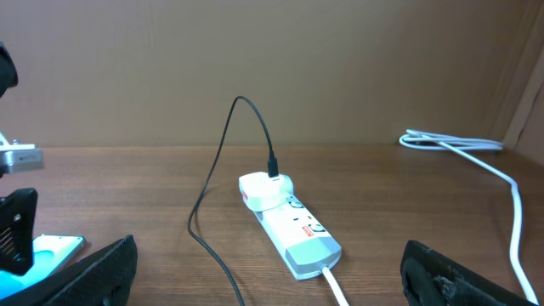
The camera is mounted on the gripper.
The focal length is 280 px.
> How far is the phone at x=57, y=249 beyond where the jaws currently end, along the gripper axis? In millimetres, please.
The phone at x=57, y=249 lies ahead of the gripper tips, along the gripper axis, by 184 mm.
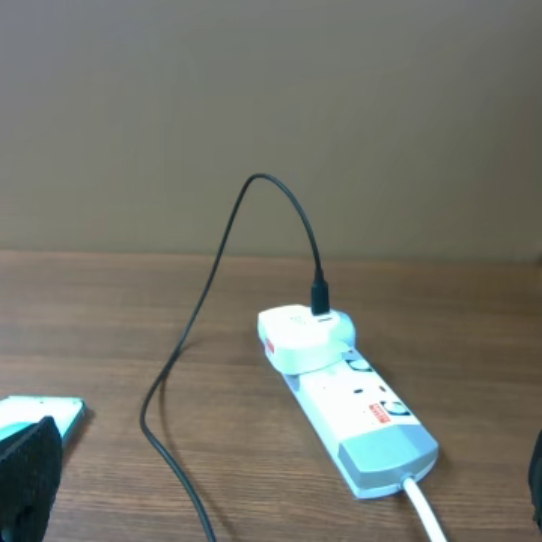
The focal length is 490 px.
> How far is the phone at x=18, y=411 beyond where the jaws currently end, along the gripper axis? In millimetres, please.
The phone at x=18, y=411 lies ahead of the gripper tips, along the gripper axis, by 210 mm.
